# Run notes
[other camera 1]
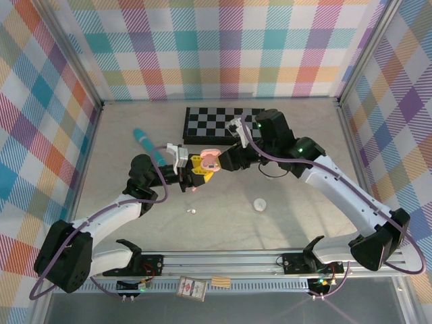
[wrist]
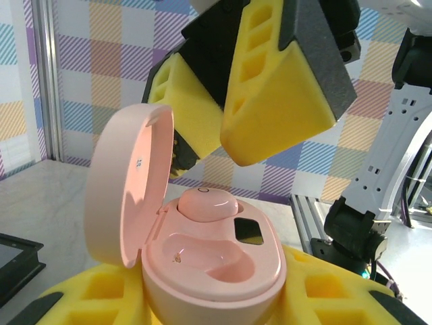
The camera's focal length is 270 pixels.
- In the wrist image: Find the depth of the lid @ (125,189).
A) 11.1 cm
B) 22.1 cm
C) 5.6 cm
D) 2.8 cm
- C)
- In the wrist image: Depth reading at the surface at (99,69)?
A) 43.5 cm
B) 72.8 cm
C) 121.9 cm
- B)
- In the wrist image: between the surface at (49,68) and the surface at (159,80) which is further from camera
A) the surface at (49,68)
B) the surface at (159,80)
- A)
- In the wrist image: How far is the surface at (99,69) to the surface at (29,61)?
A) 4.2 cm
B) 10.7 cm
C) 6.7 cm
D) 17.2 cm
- D)
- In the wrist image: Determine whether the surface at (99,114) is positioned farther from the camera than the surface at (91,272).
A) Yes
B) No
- A)
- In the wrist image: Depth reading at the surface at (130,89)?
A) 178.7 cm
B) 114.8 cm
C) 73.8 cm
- C)
